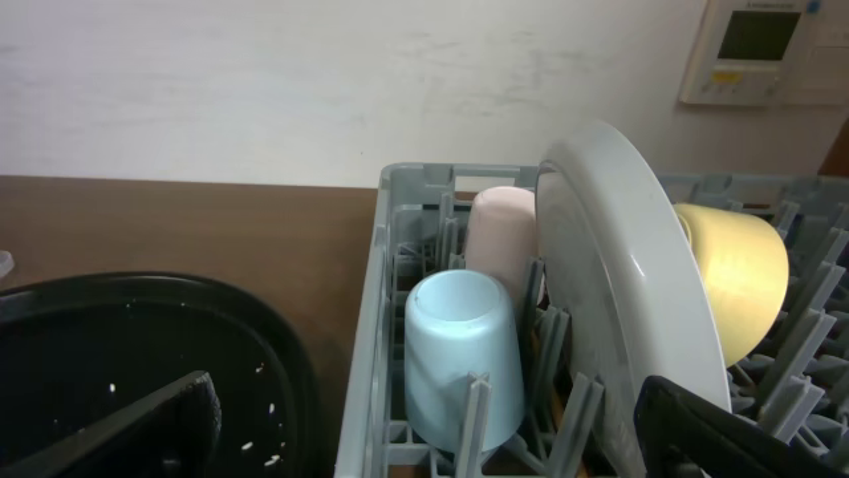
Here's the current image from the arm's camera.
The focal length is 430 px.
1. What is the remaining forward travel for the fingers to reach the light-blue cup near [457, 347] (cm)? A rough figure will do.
10 cm more.
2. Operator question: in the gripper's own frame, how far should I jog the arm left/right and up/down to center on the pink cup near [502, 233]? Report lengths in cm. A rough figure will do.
To line the gripper up with the pink cup near [502, 233] in its own frame, it should move 6 cm to the right and 6 cm down.
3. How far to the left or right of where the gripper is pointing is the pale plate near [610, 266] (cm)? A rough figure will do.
Looks like 7 cm to the right.
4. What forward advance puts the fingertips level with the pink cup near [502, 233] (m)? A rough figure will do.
0.22 m more.
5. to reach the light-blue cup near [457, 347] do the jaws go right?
Yep
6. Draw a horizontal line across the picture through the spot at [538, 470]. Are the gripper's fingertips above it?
Yep.
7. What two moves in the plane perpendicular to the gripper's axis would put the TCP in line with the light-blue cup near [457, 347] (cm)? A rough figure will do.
It's 2 cm to the right and 6 cm down in the gripper's frame.
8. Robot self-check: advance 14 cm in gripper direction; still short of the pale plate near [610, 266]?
Nope
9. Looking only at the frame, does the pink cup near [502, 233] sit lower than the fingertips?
Nope.
